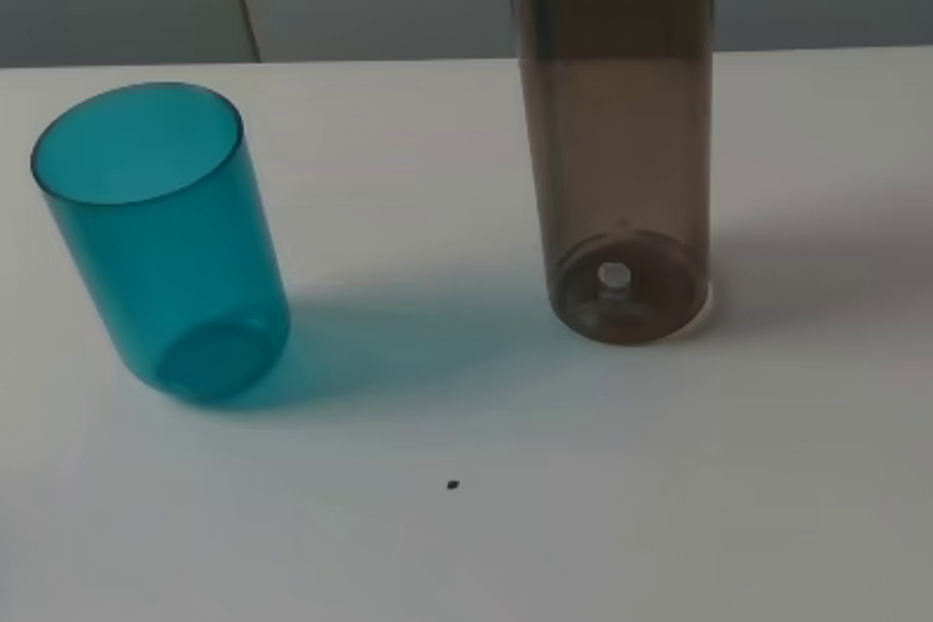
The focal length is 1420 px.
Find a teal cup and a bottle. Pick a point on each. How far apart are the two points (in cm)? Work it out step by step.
Teal cup: at (167, 240), depth ≈ 46.4 cm
Bottle: at (617, 116), depth ≈ 46.1 cm
Difference across the image ≈ 15.1 cm
Depth difference = 46.4 - 46.1 = 0.3 cm
Total distance = √(difference across the image² + depth difference²) = √(15.1² + 0.3²) = 15.1 cm
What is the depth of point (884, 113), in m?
0.619
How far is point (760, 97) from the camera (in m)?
0.628
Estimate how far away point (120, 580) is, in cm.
47.4
